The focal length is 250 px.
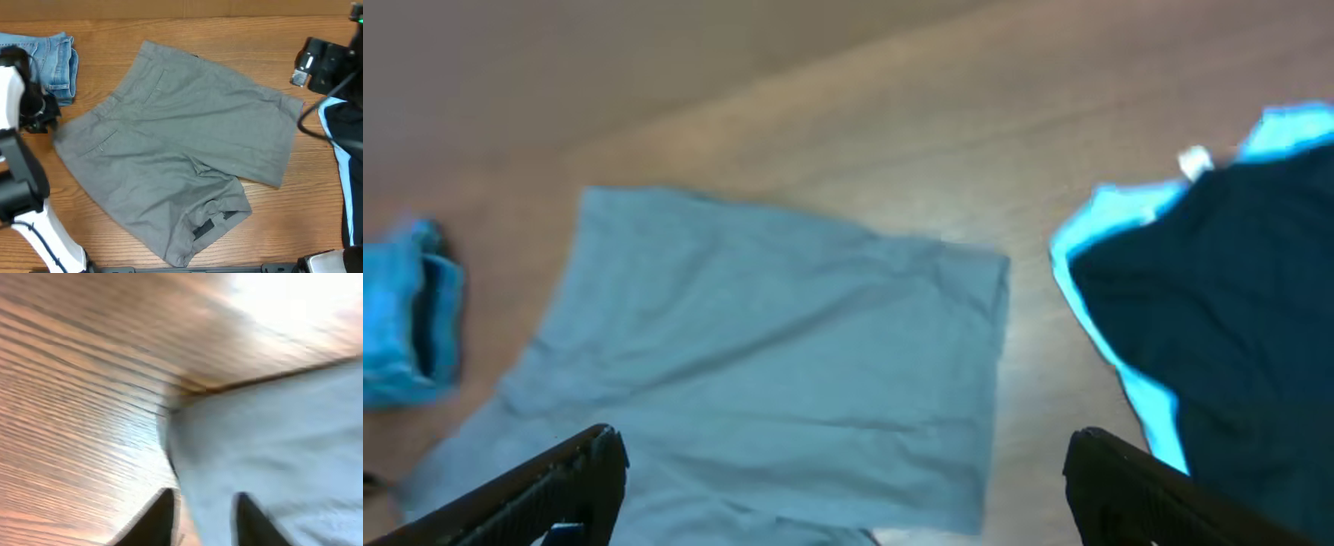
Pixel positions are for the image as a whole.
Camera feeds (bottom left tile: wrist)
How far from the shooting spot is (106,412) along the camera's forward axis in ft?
0.52

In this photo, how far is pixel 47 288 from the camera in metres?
0.13

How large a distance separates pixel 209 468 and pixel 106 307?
115mm

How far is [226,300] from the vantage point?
12.1cm

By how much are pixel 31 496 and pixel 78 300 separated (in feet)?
0.51

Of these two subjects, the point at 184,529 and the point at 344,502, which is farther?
the point at 184,529

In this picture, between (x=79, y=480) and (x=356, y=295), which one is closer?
(x=356, y=295)

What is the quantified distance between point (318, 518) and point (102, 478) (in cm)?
16.8

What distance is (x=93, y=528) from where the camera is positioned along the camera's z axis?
0.22m

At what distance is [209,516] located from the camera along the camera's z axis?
198 mm

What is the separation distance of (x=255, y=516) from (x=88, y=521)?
184 mm

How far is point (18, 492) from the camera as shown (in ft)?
0.67

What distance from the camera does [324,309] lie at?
0.384 feet

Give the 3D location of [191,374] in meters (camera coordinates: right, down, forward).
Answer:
(0.006, -0.019, 0.141)

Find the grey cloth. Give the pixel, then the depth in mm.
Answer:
(323, 433), 151 mm

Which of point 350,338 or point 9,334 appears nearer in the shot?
point 350,338

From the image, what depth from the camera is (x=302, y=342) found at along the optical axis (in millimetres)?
126

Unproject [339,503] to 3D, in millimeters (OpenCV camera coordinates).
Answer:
(119, 71, 178)
